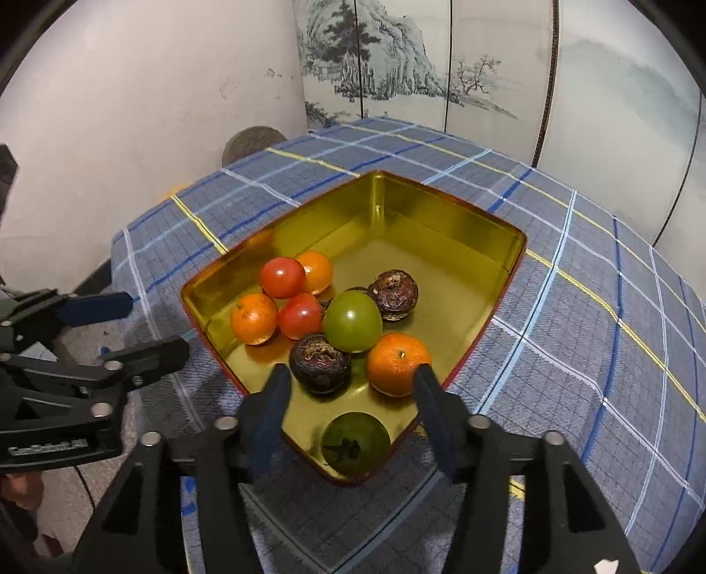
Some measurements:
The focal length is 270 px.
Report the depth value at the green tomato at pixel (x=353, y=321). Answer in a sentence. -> Judging by eye, the green tomato at pixel (x=353, y=321) is 148mm from the camera.
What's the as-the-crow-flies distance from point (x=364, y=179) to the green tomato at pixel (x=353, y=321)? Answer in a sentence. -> The real-world distance between point (x=364, y=179) and the green tomato at pixel (x=353, y=321) is approximately 182mm.
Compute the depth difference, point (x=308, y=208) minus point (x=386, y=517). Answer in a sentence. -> Subtracting the depth of point (x=386, y=517) from that of point (x=308, y=208) gives 116mm.
